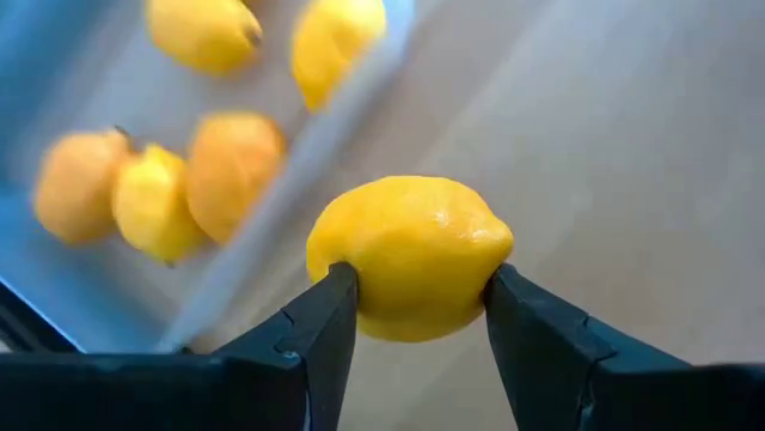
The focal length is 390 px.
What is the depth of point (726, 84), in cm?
21.8
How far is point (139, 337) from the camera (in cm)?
25.6
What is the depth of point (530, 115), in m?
0.232
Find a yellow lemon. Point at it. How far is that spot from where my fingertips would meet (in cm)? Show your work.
Where the fingertips would meet: pixel (421, 287), depth ≈ 11.0 cm
Yellow lemon: pixel (160, 231), depth ≈ 21.8 cm
Ahead = object depth − fingertip depth = 21.8 − 11.0 = 10.8 cm
Right of the fingertips ≈ -13.8 cm
Down from the fingertips ≈ -1.2 cm
Distance = √(ahead² + right² + down²) = √(10.8² + (-13.8)² + (-1.2)²) = 17.6 cm
